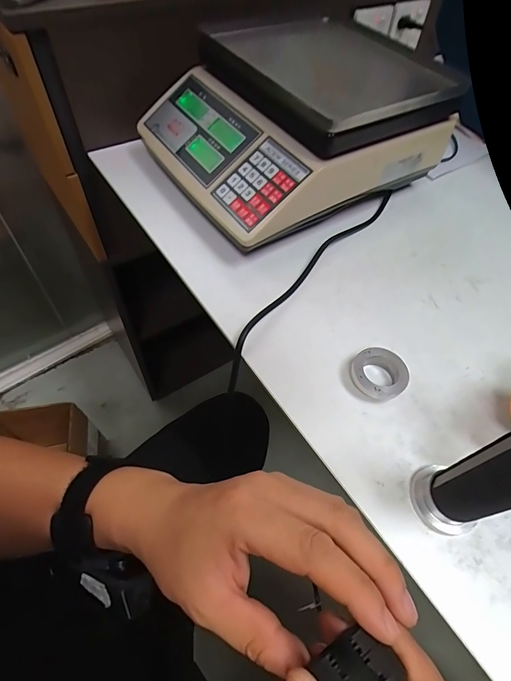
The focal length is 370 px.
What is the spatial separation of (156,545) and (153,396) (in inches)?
36.28

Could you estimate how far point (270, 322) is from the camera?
0.373 metres

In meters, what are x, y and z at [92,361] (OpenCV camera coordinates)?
(-0.516, 0.067, 1.181)

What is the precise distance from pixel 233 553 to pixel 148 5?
610mm

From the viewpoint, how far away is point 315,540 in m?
0.177

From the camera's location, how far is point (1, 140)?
2.396 ft

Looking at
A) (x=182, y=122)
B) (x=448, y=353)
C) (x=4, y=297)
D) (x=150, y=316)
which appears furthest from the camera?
(x=4, y=297)

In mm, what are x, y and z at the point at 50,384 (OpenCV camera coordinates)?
(-614, 132, 1119)

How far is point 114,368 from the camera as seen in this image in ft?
3.820

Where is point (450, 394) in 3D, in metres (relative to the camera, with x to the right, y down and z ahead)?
(0.182, 0.050, 0.349)

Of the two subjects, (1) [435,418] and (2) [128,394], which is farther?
(2) [128,394]

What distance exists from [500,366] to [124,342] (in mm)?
1082

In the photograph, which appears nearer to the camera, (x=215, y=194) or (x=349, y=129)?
(x=349, y=129)

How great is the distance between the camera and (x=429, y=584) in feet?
0.855

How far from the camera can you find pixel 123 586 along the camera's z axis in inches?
10.06

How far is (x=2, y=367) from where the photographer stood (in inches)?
44.55

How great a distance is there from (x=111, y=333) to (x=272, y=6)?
0.974m

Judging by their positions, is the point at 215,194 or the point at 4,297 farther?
the point at 4,297

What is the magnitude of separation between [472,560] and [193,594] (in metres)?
0.205

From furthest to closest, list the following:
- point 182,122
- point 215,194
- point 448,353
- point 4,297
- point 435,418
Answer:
1. point 4,297
2. point 182,122
3. point 215,194
4. point 448,353
5. point 435,418

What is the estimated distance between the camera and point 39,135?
677 millimetres

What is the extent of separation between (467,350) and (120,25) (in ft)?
1.857

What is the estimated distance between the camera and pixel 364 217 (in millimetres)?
484
